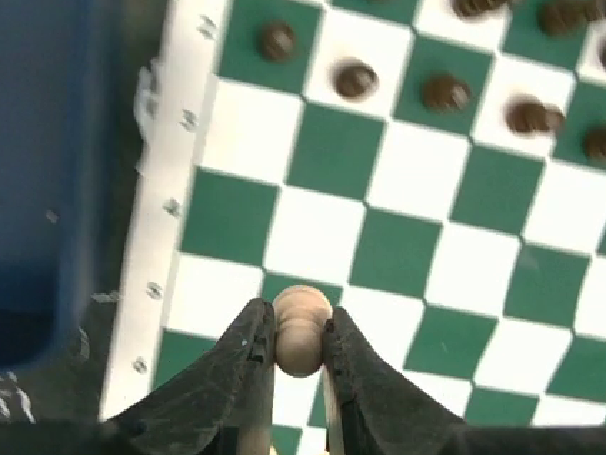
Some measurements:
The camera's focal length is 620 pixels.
- What's the range from the camera to the surface at (16, 155)? Report lengths in metres.
- Approximately 0.248 m.
- What's the range from the camera to the surface at (318, 229)? Report lengths in metres.
- Approximately 0.267 m.
- What's the range from the camera to the surface at (85, 69)? Report lengths in metres.
- Approximately 0.191 m.
- What's the range from the camera to the surface at (186, 344)? Report lengths in metres.
- Approximately 0.274 m.
